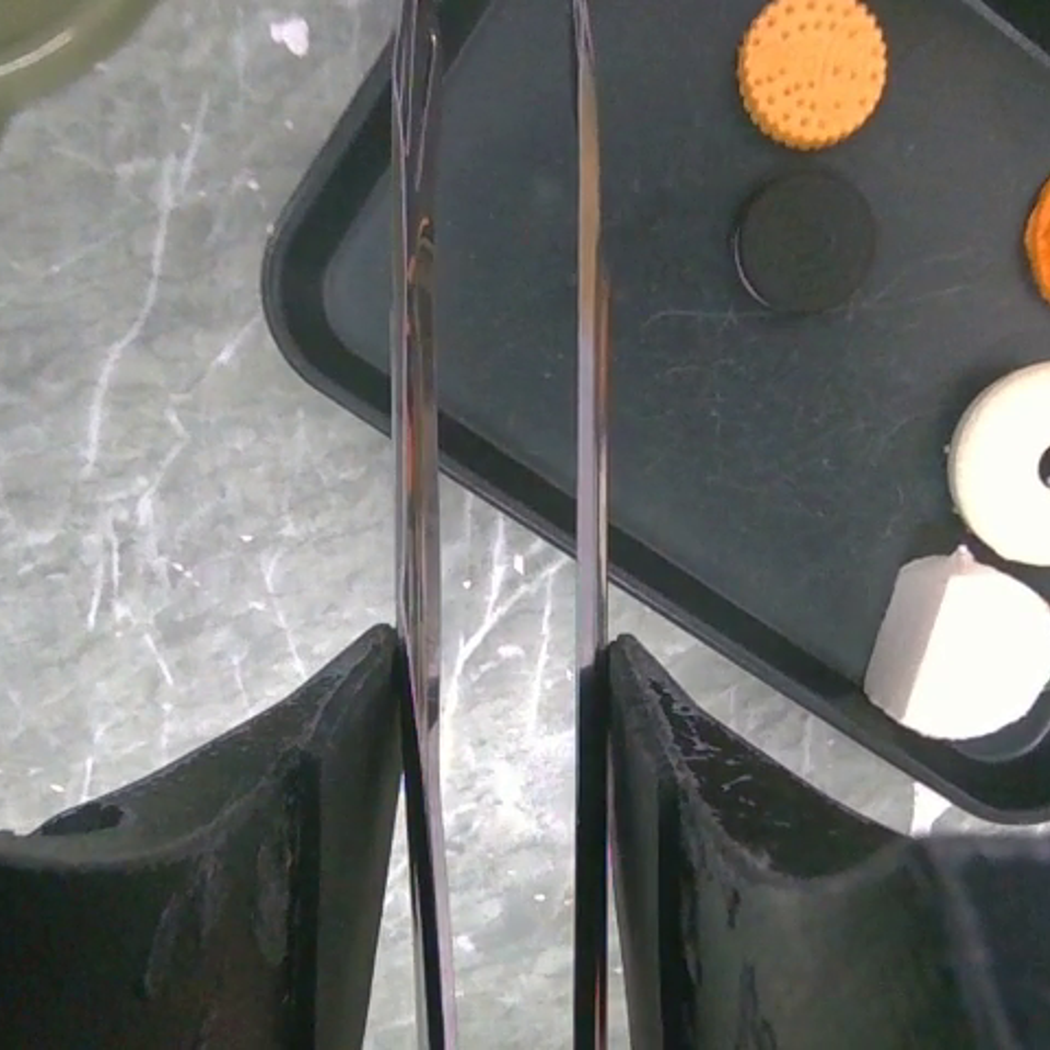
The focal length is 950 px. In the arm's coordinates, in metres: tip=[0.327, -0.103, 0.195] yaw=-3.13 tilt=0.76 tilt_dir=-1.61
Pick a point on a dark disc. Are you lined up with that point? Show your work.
Dark disc: pixel (808, 224)
Spot straight below the gripper: (501, 519)
Error right in the image: about 0.099 m
Error up in the image: about 0.097 m
Image right, in the arm's axes = (cos(yaw), sin(yaw)) = (cos(-3.13), sin(-3.13)) = (-1.000, -0.012)
Image up, in the arm's axes = (-sin(yaw), cos(yaw)) = (0.012, -1.000)
Move = error right * image right + error up * image up = 0.099 * (-1.000, -0.012) + 0.097 * (0.012, -1.000) = (-0.098, -0.098) m
New position = tip + move = (0.327, -0.103) + (-0.098, -0.098) = (0.229, -0.201) m
Distance to move = sqrt((-0.098)^2 + (-0.098)^2) = 0.139 m
Lined up (within 0.02 m)? 0.139 >= 0.02, so no
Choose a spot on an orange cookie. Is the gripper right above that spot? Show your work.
Orange cookie: pixel (814, 53)
Spot straight below the gripper: (501, 519)
Error right in the image: about 0.099 m
Error up in the image: about 0.150 m
Image right, in the arm's axes = (cos(yaw), sin(yaw)) = (cos(-3.13), sin(-3.13)) = (-1.000, -0.012)
Image up, in the arm's axes = (-sin(yaw), cos(yaw)) = (0.012, -1.000)
Move = error right * image right + error up * image up = 0.099 * (-1.000, -0.012) + 0.150 * (0.012, -1.000) = (-0.097, -0.151) m
New position = tip + move = (0.327, -0.103) + (-0.097, -0.151) = (0.230, -0.254) m
Distance to move = sqrt((-0.097)^2 + (-0.151)^2) = 0.179 m
Lined up (within 0.02 m)? 0.179 >= 0.02, so no
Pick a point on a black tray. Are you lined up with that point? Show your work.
Black tray: pixel (782, 416)
Spot straight below the gripper: (501, 519)
Error right in the image: about 0.098 m
Error up in the image: about 0.034 m
Image right, in the arm's axes = (cos(yaw), sin(yaw)) = (cos(-3.13), sin(-3.13)) = (-1.000, -0.012)
Image up, in the arm's axes = (-sin(yaw), cos(yaw)) = (0.012, -1.000)
Move = error right * image right + error up * image up = 0.098 * (-1.000, -0.012) + 0.034 * (0.012, -1.000) = (-0.098, -0.035) m
New position = tip + move = (0.327, -0.103) + (-0.098, -0.035) = (0.229, -0.138) m
Distance to move = sqrt((-0.098)^2 + (-0.035)^2) = 0.104 m
Lined up (within 0.02 m)? 0.104 >= 0.02, so no
